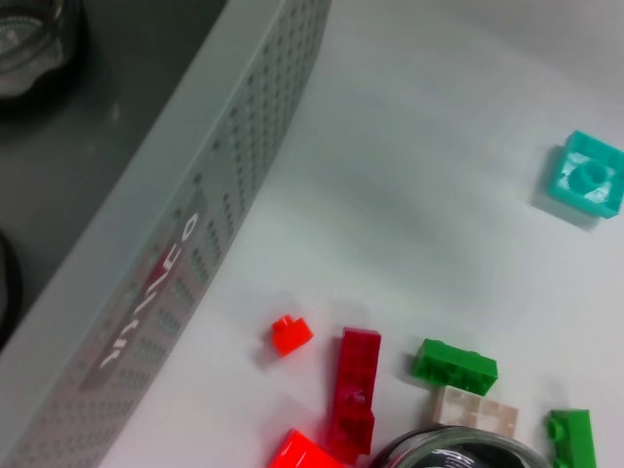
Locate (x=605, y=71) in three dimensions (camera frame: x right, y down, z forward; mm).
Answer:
(148, -82, 296)

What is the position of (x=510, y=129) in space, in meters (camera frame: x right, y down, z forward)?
(0.098, -0.052, 0.285)

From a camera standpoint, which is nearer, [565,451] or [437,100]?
[565,451]

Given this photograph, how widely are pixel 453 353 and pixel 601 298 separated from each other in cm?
7.8

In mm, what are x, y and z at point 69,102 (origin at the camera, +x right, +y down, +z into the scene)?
(-104, -60, 266)

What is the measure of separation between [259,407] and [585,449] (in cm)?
13.3

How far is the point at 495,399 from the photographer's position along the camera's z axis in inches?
10.03

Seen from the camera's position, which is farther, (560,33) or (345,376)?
(560,33)

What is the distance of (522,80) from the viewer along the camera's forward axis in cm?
29.1

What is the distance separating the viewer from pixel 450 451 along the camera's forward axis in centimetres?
23.0

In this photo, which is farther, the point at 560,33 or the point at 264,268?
the point at 560,33

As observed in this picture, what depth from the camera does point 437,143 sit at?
28.0cm

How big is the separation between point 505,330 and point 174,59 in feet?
0.633

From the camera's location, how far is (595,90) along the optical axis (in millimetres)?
293

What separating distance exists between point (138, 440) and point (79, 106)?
0.146m

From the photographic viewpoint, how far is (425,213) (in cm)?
27.2

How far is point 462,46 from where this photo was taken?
11.53 inches

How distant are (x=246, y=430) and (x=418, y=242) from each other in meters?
0.110

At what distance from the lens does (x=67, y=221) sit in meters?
0.254

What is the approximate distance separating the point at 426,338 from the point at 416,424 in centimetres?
3.6

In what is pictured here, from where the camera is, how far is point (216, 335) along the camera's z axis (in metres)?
0.251
